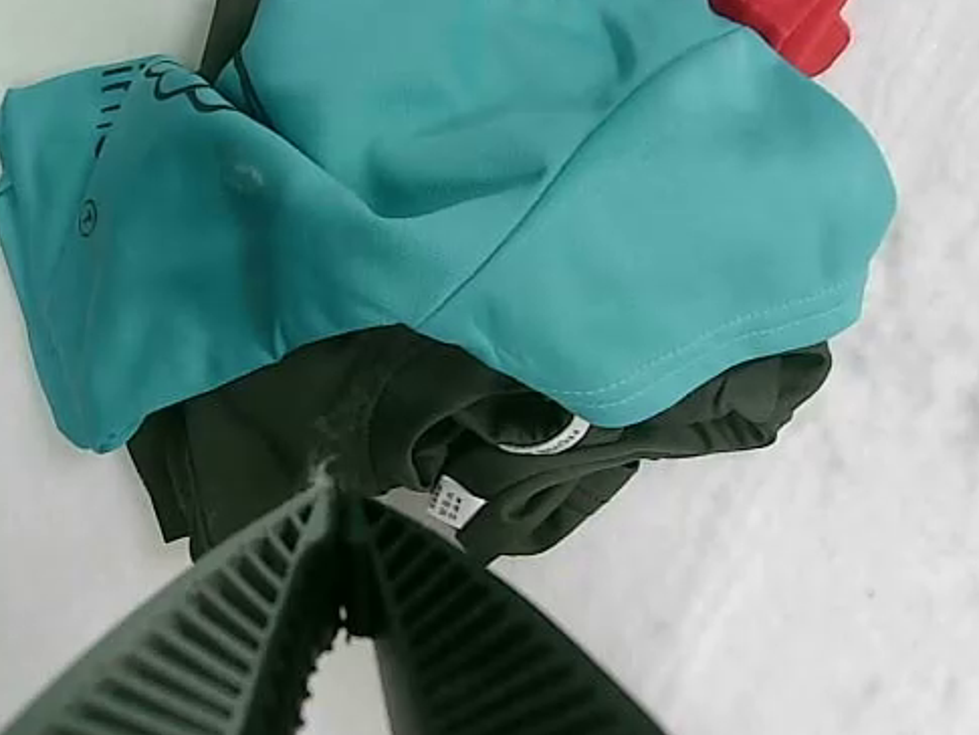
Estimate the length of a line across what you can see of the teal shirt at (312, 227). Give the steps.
Physical size ≈ 26.2 cm
Edges: (25, 312), (807, 81)
Size in pixels = √((807 − 25)² + (312 − 81)²) = 815 px
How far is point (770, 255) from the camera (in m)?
0.228
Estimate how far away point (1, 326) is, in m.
0.339
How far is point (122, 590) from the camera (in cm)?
31.8
